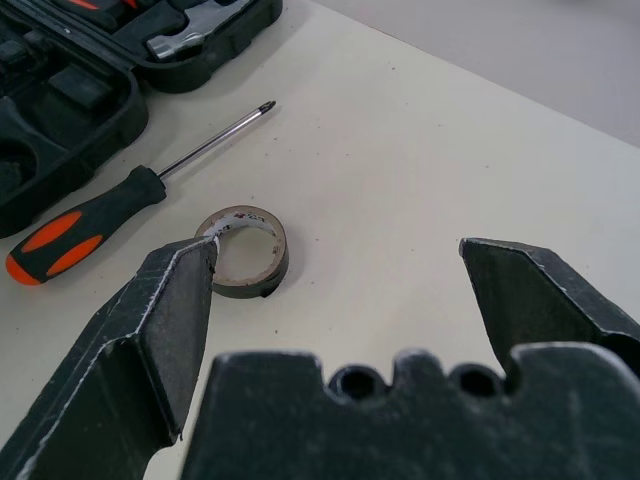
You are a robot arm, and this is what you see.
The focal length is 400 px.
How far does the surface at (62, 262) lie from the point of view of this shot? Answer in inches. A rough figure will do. I'd say 8 in.
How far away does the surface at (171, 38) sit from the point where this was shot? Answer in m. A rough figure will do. Looks like 0.28 m.
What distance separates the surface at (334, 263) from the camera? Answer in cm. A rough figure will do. It's about 23 cm away.
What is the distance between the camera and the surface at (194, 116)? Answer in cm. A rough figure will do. That's 28 cm.
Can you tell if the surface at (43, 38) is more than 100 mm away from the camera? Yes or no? yes
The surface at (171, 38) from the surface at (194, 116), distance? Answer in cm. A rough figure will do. Close to 6 cm.
